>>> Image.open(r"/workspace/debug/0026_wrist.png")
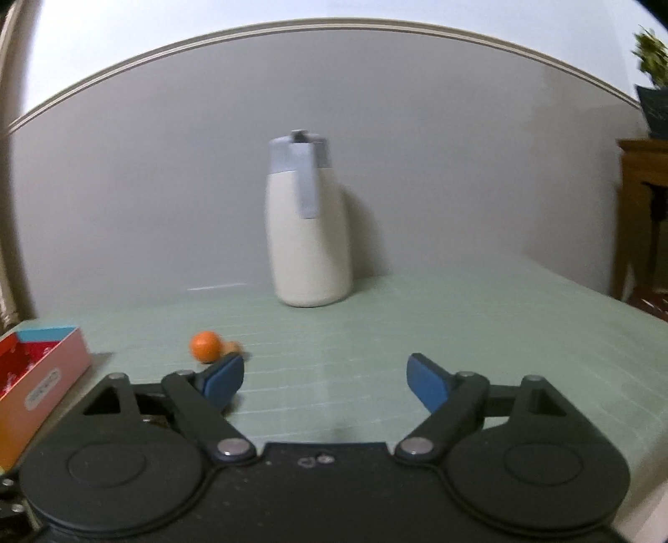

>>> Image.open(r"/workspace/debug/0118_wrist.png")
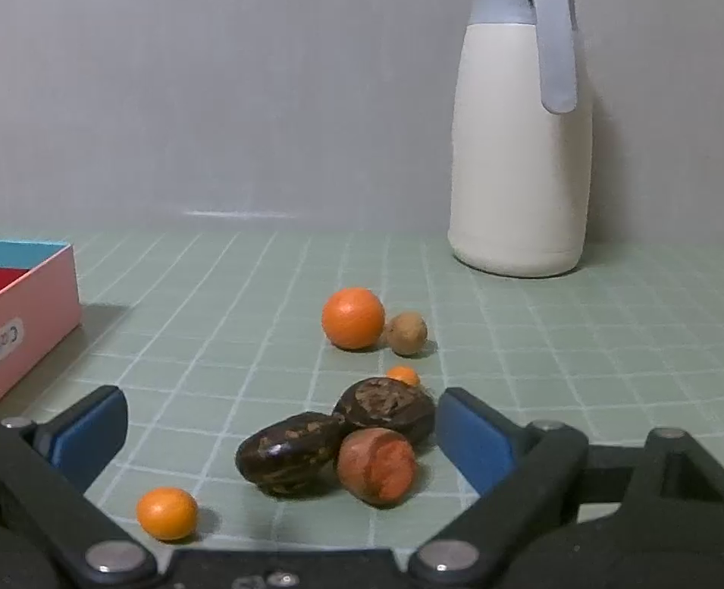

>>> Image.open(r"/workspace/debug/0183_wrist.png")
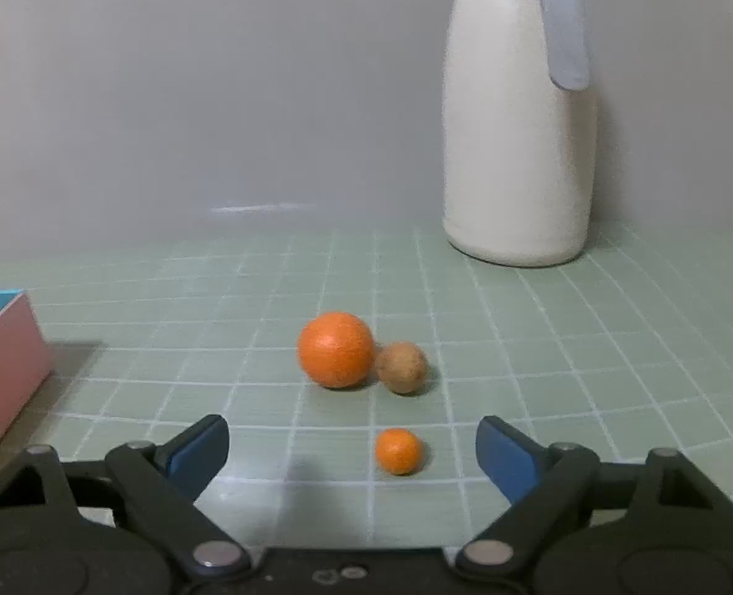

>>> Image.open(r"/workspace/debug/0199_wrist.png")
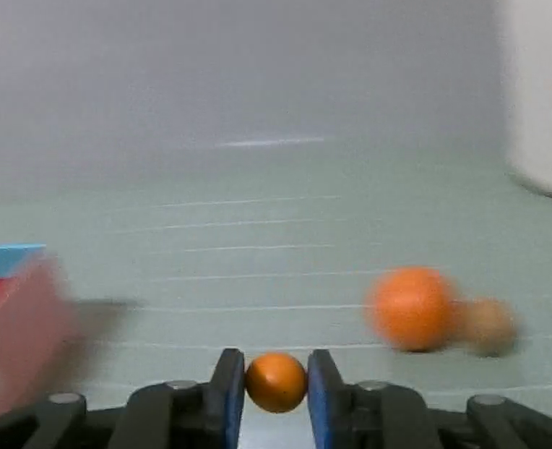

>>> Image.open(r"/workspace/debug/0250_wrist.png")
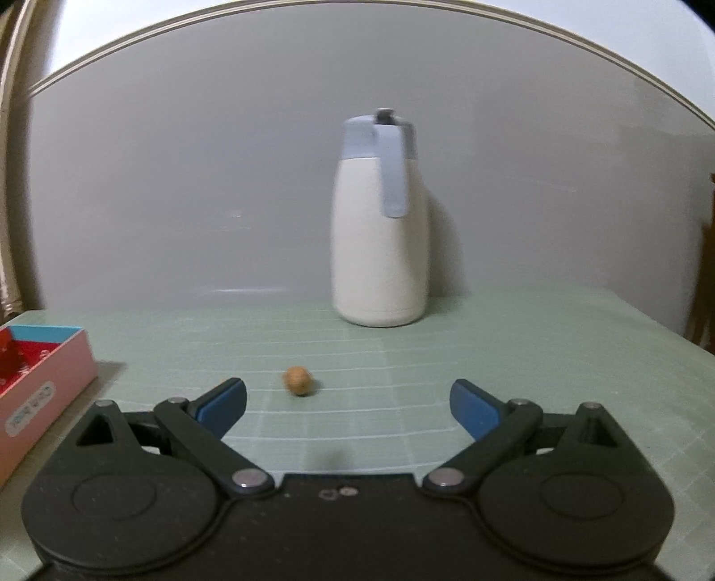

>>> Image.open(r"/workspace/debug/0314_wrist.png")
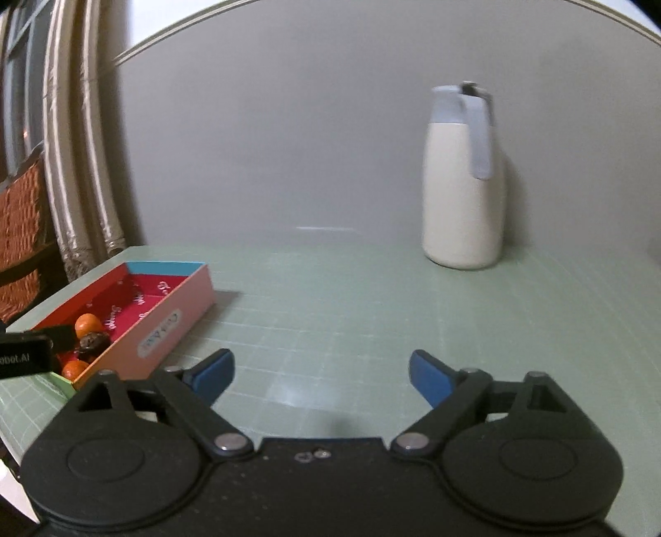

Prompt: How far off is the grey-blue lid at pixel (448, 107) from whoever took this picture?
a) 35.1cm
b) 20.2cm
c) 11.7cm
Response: a

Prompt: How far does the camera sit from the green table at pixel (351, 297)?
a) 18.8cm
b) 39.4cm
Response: b

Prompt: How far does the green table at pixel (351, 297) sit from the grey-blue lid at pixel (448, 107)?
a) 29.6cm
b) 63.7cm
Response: a

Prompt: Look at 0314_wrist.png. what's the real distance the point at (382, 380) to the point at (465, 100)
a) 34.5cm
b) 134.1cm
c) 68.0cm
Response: a

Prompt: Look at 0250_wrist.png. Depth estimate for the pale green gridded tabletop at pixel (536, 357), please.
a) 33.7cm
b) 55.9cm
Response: a

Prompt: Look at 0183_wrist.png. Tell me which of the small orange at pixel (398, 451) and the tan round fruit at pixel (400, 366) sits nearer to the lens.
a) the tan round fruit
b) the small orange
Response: b

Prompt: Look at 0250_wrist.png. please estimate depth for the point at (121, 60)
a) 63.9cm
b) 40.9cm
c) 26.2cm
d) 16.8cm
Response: b

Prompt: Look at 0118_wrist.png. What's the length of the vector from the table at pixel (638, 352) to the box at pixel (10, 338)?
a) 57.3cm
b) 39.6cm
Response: b

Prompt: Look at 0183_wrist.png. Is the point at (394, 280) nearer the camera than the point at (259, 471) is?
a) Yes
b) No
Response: b

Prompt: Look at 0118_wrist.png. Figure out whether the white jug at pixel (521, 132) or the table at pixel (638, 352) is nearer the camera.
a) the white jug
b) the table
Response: b

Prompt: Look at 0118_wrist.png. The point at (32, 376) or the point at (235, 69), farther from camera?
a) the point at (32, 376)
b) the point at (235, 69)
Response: b

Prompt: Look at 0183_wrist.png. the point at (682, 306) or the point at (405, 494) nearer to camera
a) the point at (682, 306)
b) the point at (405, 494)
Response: b

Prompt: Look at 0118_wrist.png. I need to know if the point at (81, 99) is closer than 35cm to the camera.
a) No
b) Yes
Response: a

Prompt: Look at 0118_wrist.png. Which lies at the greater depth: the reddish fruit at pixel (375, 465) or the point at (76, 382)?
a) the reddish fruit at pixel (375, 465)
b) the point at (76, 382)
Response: b

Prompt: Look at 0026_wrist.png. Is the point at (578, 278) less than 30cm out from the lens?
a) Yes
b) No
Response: b

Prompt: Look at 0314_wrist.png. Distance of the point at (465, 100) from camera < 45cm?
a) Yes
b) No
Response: a

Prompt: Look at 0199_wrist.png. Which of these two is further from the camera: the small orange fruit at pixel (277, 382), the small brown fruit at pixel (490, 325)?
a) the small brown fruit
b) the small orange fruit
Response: a

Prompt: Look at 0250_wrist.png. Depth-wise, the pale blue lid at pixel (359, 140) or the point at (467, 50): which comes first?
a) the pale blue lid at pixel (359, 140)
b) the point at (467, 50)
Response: a

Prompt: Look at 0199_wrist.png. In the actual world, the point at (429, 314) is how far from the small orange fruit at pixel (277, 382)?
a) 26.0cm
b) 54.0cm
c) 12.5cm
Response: c

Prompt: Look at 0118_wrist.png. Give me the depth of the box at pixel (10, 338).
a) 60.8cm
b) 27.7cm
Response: b

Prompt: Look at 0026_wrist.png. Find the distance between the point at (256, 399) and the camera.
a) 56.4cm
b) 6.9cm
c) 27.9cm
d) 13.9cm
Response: c

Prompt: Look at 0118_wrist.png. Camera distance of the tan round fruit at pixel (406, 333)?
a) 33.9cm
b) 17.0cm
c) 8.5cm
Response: a

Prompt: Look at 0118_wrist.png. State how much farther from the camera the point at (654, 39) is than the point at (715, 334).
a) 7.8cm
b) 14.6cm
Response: b

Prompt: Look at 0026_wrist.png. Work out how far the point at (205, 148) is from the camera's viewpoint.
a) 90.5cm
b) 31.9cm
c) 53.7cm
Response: c

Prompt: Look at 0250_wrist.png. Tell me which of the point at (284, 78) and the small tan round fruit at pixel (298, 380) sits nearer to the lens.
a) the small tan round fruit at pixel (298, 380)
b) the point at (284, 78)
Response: a

